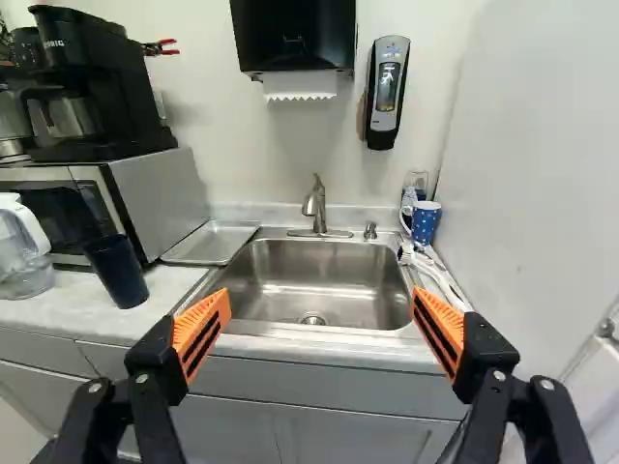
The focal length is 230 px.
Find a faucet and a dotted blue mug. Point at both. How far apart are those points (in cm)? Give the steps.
Faucet: pixel (312, 207), depth ≈ 65.5 cm
Dotted blue mug: pixel (427, 212), depth ≈ 75.7 cm
Difference across the image ≈ 37.2 cm
Depth difference = 75.7 - 65.5 = 10.2 cm
Total distance = √(difference across the image² + depth difference²) = √(37.2² + 10.2²) = 38.6 cm
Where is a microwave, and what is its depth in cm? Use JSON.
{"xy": [145, 197], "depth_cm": 66.2}
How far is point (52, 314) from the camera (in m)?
0.549
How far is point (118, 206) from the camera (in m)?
0.583
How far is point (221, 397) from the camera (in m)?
0.572
